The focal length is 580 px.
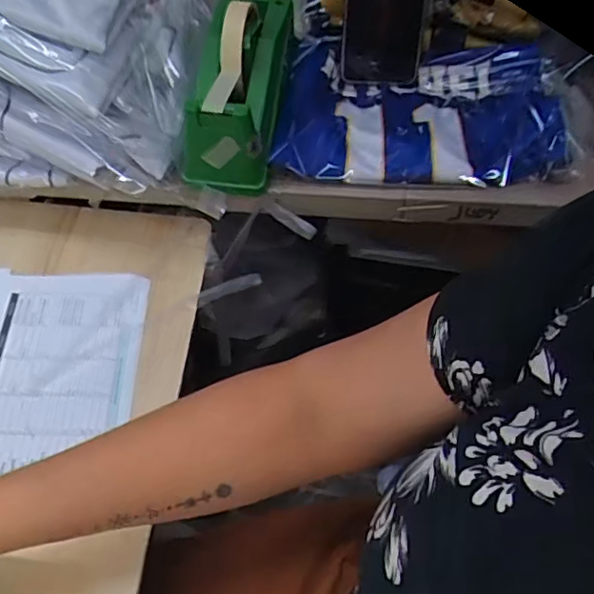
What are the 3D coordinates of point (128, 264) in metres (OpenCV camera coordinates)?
(-0.164, -0.032, 0.566)

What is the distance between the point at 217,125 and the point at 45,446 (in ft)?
0.99

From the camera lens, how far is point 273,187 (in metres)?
0.55

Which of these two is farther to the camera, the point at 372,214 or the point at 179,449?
the point at 372,214

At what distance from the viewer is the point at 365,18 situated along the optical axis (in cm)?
60.2

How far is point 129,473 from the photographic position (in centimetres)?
35.6

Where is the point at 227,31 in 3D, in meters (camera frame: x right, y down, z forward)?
(-0.067, -0.259, 0.568)

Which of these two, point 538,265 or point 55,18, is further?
point 55,18

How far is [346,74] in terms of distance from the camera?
624 millimetres

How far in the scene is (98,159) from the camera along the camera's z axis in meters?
0.50

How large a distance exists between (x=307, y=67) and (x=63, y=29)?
0.763 ft

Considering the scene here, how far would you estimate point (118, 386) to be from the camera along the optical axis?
0.51 m

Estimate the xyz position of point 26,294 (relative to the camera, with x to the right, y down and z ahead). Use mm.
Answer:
(-252, -2, 540)

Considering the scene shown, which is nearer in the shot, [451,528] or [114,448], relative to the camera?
[451,528]

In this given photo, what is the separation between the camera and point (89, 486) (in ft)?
1.15

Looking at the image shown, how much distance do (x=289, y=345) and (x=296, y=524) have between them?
0.55 m

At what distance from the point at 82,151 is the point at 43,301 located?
14.5 centimetres

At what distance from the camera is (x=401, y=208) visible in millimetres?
563

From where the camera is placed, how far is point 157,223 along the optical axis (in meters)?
0.61

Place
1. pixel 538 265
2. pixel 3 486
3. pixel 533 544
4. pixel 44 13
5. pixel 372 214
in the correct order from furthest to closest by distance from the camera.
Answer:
1. pixel 372 214
2. pixel 44 13
3. pixel 3 486
4. pixel 538 265
5. pixel 533 544

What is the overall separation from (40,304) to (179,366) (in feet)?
0.47

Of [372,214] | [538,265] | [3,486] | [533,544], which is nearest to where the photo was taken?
[533,544]

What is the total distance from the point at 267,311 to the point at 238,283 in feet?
1.35
